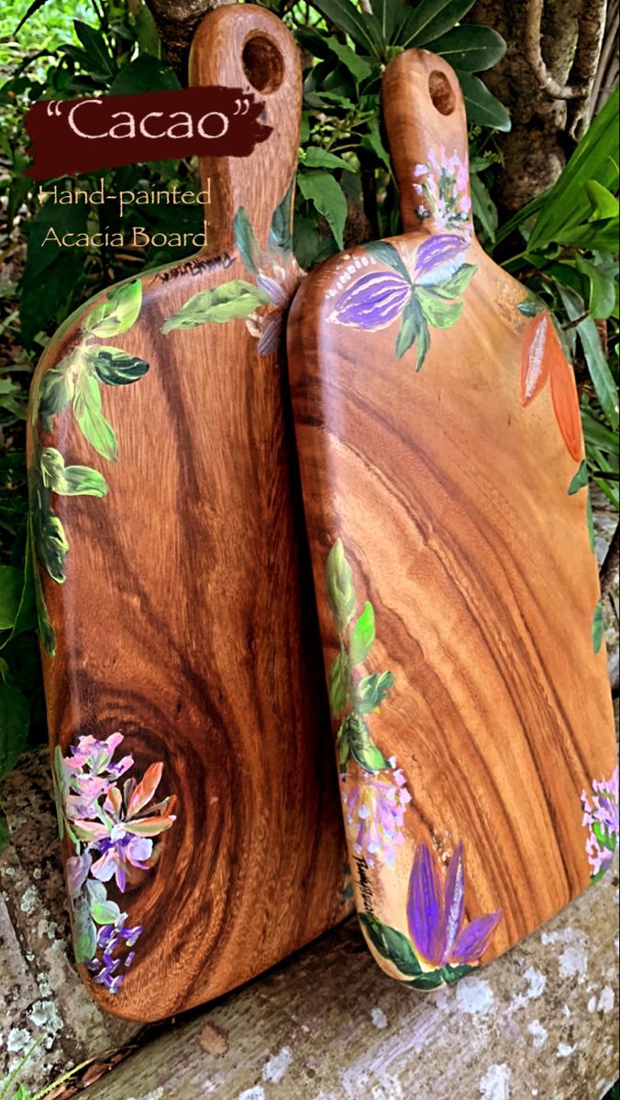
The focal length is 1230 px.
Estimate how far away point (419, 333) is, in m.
0.54
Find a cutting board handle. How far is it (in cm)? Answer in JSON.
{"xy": [427, 142], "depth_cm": 55.4}
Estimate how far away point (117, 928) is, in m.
0.50
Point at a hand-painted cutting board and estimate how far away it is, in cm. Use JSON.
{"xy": [192, 590], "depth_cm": 52.1}
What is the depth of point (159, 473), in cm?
50.8
